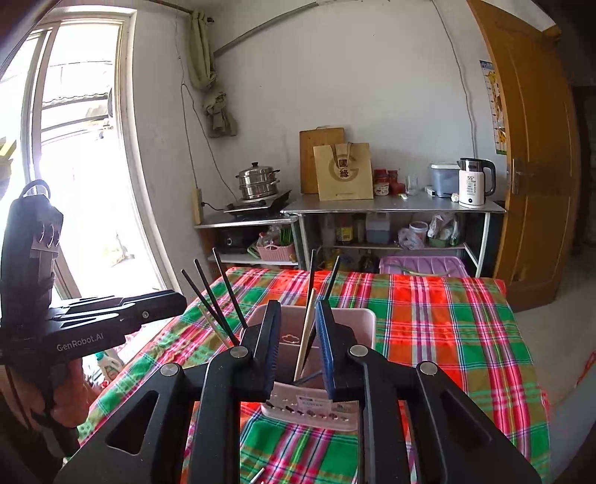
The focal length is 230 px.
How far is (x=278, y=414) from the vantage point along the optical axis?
0.833 ft

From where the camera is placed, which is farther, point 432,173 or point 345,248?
point 345,248

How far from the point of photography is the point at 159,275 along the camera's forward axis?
4.190ft

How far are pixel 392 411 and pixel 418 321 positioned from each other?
0.401 meters

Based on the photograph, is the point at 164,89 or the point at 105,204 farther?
the point at 105,204

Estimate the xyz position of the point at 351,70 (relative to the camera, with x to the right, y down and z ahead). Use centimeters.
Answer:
(35.4, -115.9, 111.1)

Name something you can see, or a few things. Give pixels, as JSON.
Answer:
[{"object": "pale chopstick", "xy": [306, 335]}]

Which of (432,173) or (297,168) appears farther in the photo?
(297,168)

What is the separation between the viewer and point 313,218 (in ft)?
4.526

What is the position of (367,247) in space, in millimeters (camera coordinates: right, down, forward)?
(454, -19, 1414)

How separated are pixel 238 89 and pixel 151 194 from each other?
1011 mm

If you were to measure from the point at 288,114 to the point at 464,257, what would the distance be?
1497 millimetres

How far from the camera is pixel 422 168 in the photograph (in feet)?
4.038

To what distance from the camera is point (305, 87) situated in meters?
1.259

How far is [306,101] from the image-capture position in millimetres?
1302

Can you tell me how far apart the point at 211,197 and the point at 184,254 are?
458 mm

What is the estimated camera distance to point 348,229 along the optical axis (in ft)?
4.740

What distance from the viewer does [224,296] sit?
0.565 m
